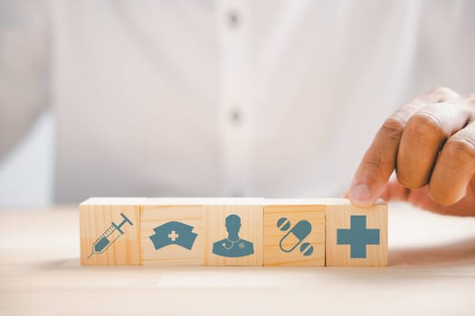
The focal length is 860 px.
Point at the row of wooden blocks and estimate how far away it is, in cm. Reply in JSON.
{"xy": [232, 233], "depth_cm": 48.6}
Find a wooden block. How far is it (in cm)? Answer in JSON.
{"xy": [294, 233], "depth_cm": 48.5}
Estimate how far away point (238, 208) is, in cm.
48.4
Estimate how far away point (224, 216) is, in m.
0.48
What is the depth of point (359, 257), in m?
0.48
